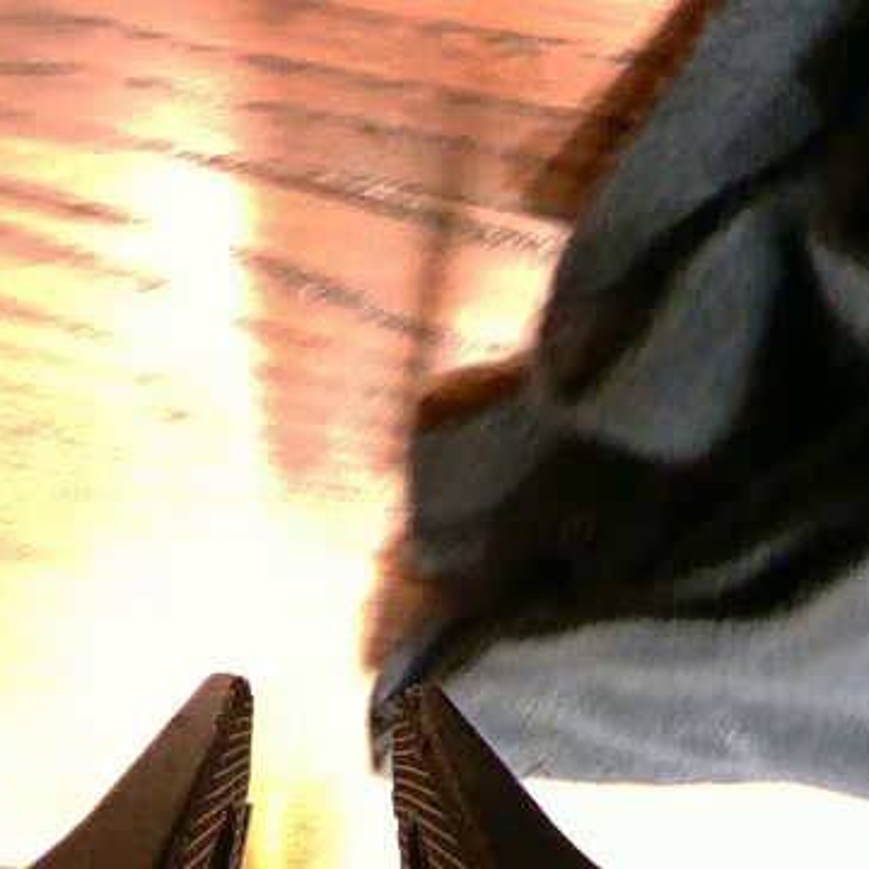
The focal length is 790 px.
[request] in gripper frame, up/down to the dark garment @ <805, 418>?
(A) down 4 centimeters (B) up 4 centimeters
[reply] (B)
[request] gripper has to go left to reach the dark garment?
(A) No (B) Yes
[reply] (A)
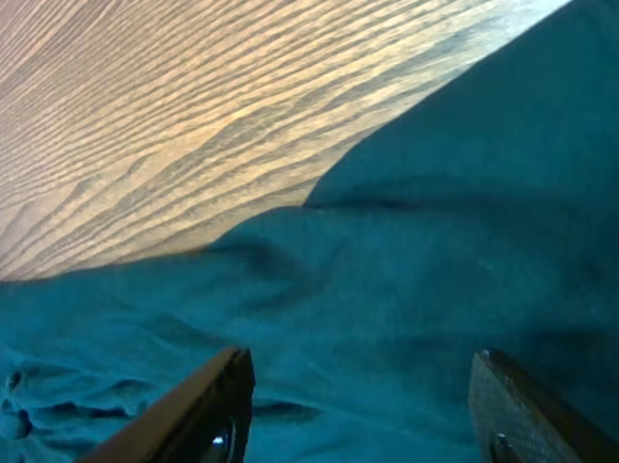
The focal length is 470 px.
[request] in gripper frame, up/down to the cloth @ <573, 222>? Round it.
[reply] up 1 centimeter
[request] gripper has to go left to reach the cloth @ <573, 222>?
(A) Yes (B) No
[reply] (B)
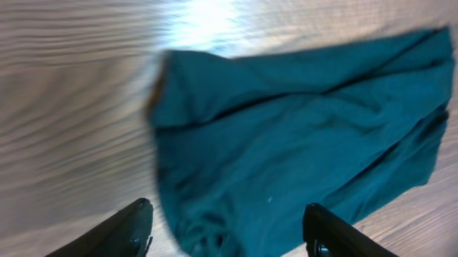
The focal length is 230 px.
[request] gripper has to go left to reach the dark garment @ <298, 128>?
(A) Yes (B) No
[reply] (B)
